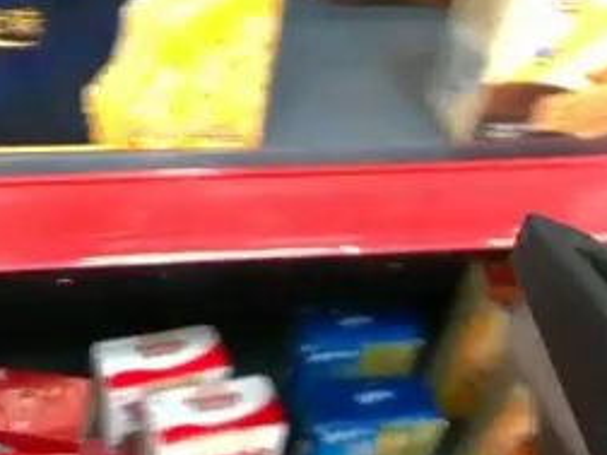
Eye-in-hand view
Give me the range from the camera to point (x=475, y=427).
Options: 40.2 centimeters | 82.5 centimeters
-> 82.5 centimeters
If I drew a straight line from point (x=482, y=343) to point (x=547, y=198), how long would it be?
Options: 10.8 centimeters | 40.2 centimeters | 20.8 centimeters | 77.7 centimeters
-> 40.2 centimeters
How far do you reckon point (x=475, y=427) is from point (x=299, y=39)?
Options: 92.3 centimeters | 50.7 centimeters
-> 50.7 centimeters
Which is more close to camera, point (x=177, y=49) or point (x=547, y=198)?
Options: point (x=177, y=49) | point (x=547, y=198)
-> point (x=177, y=49)
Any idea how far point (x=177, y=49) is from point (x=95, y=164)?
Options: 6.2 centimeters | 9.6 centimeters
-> 6.2 centimeters
